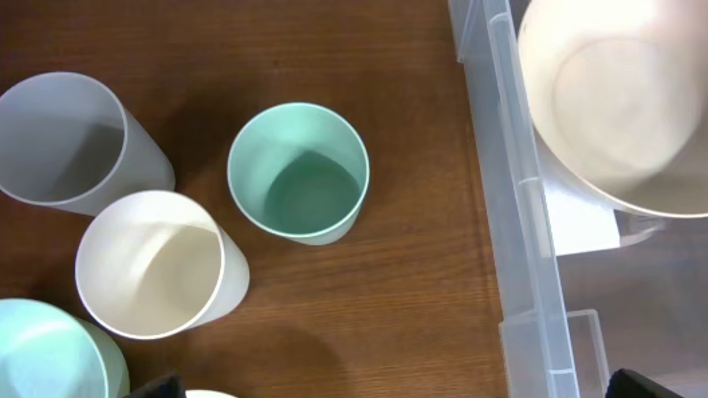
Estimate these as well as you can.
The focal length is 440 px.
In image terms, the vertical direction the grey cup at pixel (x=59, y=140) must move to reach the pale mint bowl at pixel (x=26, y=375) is down.
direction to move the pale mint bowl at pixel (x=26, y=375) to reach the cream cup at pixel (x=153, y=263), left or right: right
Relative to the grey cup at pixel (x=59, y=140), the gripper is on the right.
